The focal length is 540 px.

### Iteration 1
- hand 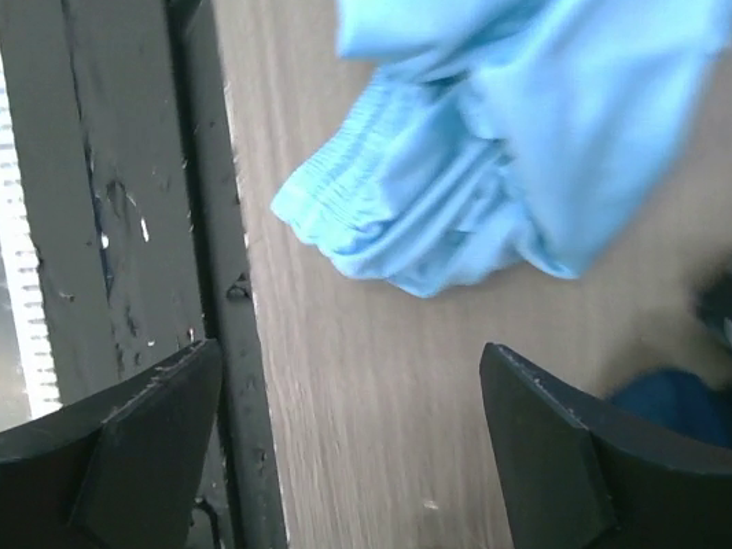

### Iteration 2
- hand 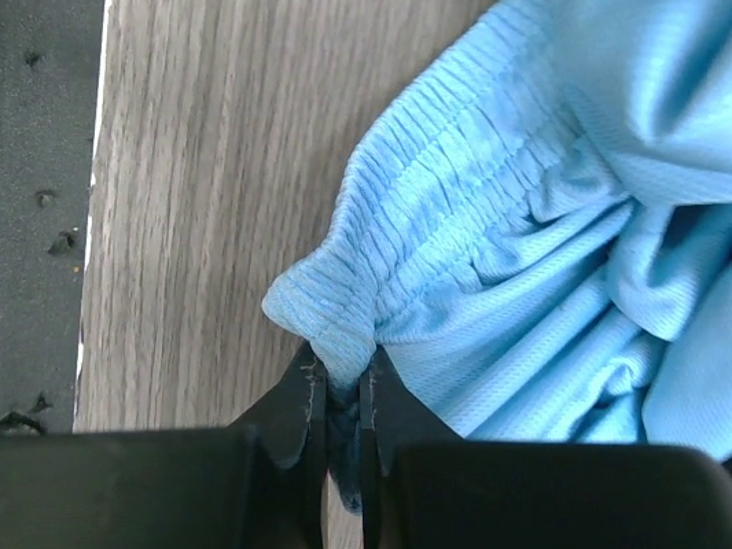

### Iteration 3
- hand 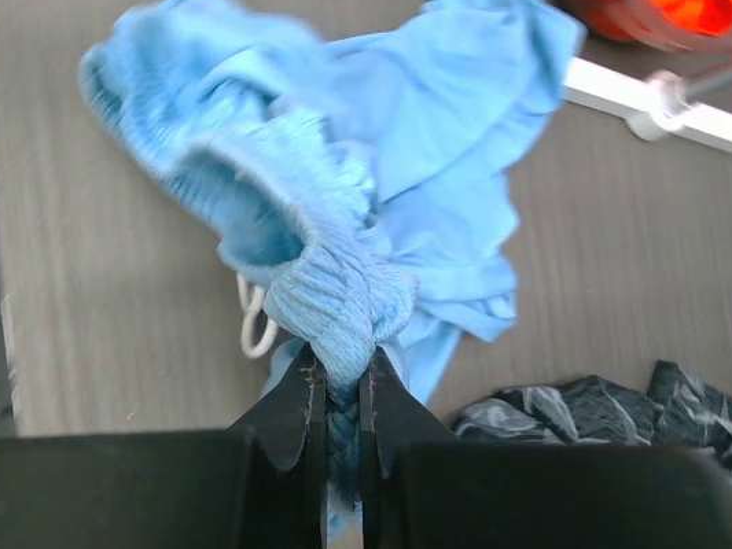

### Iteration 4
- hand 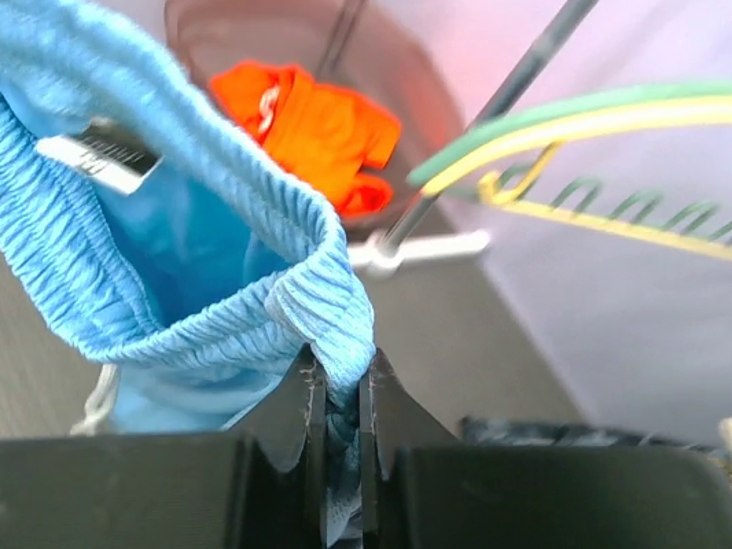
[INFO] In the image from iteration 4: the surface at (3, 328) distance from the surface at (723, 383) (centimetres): 77
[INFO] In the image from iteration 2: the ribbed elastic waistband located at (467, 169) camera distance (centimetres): 15
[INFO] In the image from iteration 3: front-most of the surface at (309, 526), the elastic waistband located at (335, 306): surface at (309, 526)
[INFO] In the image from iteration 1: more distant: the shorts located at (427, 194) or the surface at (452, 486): surface at (452, 486)
